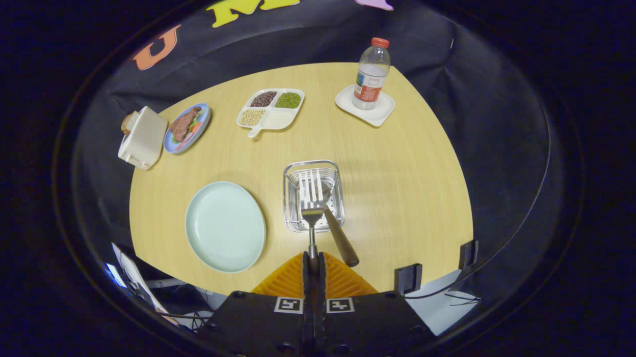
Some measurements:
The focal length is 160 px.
### What depth does the camera see the white square coaster located at <381, 112> at? Tell me briefly.
Approximately 34.8 cm.

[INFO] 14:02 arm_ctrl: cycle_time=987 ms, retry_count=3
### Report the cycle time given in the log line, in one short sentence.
The cycle time is 987 ms.

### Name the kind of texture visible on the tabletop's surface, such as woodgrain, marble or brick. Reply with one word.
Woodgrain

### which is nearer, the spot at pixel <418, 136> or the spot at pixel <435, 200>
Answer in a sentence.
That's the spot at pixel <435, 200>.

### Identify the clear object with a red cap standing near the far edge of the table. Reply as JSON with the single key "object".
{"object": "bottle"}

### How far is the pale green plate located at <224, 226> to the spot at pixel <389, 130>? Tell me briefly.
Around 42.4 cm.

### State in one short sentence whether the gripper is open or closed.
The gripper is closed around the handle of a fork.

### How far from the camera would you say the pale green plate located at <224, 226> is? Answer in a sentence.
I'd estimate 27.2 cm.

